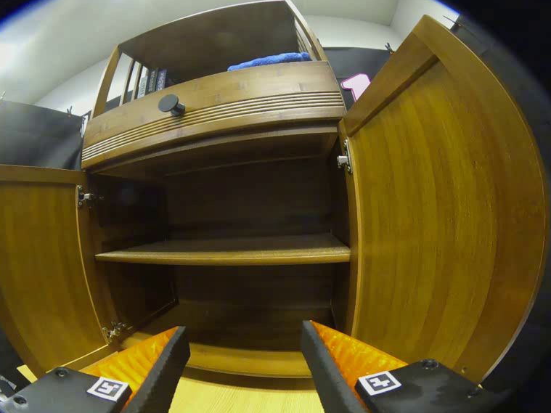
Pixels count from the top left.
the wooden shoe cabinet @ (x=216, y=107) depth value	0.370 meters.
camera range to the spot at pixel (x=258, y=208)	0.708 meters.
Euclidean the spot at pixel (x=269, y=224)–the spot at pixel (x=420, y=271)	0.566 meters.
